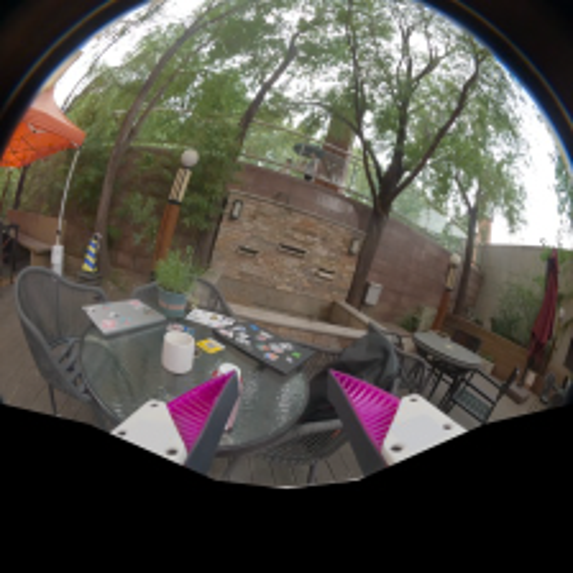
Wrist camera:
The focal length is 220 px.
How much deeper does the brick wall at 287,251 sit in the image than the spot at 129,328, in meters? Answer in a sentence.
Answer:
Relative to the spot at 129,328, the brick wall at 287,251 is further back by 3.19 m.
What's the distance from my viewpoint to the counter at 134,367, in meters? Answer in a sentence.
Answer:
Looking through the camera, the counter at 134,367 is about 0.47 m away.
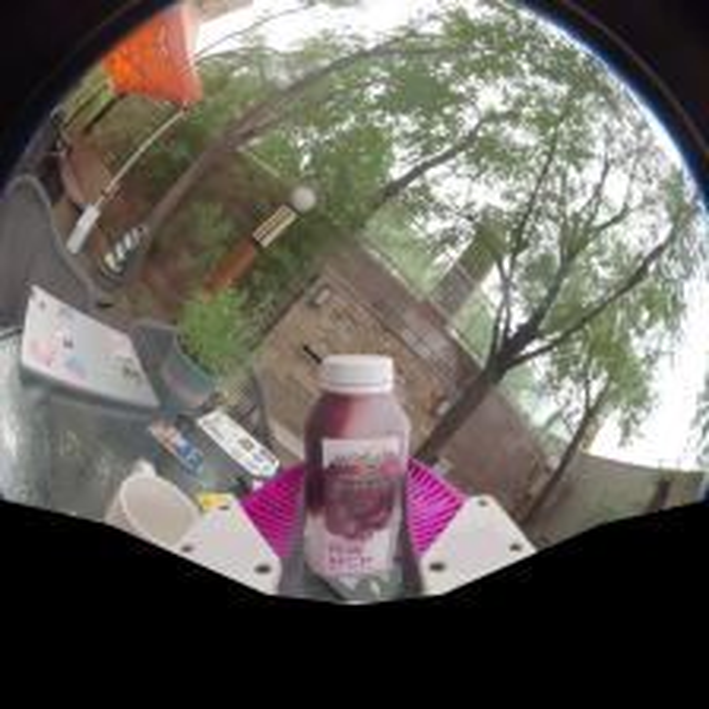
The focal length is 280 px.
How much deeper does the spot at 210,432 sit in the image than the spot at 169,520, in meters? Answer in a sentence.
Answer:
Relative to the spot at 169,520, the spot at 210,432 is further back by 0.34 m.
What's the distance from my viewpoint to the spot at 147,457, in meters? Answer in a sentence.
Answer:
Looking through the camera, the spot at 147,457 is about 0.30 m away.
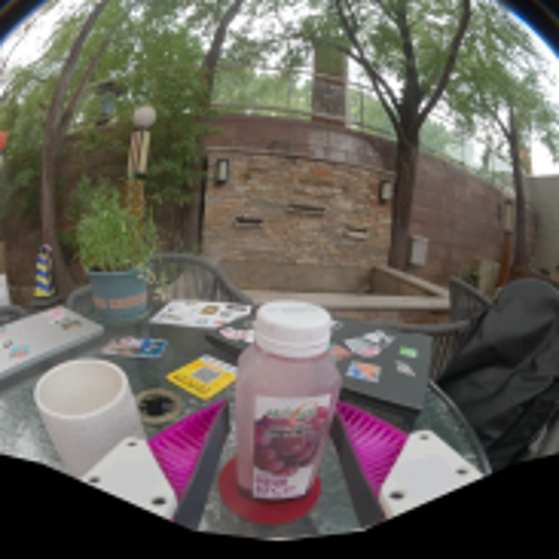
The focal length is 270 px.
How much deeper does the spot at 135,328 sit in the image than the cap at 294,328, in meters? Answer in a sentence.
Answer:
Relative to the cap at 294,328, the spot at 135,328 is further back by 0.34 m.
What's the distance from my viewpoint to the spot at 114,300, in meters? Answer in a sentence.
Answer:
Looking through the camera, the spot at 114,300 is about 0.44 m away.
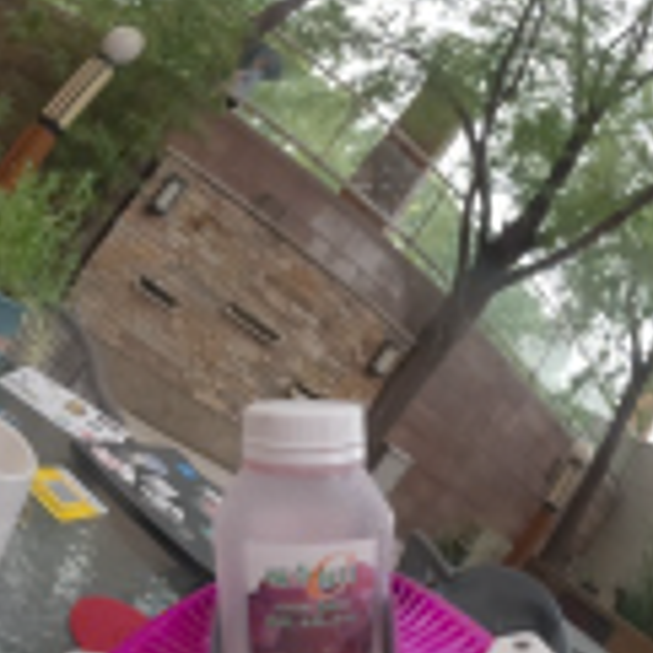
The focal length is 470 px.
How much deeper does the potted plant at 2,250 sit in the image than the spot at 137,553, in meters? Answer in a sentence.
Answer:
Relative to the spot at 137,553, the potted plant at 2,250 is further back by 0.10 m.
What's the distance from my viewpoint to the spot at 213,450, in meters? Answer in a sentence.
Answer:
Looking through the camera, the spot at 213,450 is about 3.51 m away.
